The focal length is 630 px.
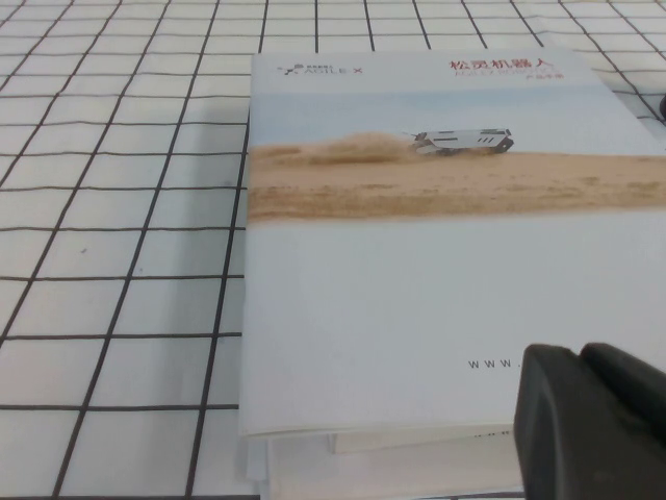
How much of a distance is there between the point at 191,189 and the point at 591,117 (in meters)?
0.234

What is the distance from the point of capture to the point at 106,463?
248mm

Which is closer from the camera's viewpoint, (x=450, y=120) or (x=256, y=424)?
(x=256, y=424)

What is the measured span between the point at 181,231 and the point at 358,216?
122 millimetres

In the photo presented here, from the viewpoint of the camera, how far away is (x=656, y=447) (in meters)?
0.077

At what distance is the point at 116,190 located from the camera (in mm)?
388

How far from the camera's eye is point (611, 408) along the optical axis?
3.46 inches

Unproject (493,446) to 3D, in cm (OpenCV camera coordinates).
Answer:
(6.5, 7.3, 24.7)

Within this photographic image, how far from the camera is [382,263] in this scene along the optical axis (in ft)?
0.850

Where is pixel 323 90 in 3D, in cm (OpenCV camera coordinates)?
(-0.2, -10.1, 37.9)

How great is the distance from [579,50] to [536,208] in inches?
12.33

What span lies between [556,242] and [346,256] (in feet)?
0.294

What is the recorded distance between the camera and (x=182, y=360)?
0.286 m

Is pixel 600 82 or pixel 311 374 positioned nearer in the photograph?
pixel 311 374

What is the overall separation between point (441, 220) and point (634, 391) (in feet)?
0.626

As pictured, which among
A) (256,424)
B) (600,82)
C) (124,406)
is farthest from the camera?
(600,82)

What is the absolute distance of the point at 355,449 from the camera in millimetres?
240

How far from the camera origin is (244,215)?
368 mm

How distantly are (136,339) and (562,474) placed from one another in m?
0.253

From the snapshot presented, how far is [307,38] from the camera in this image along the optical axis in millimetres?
563

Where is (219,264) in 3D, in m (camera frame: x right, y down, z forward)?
(-0.057, 0.003, 0.335)

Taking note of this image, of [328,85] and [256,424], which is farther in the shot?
[328,85]

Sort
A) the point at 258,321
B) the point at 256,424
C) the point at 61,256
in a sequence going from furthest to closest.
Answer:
the point at 61,256, the point at 258,321, the point at 256,424
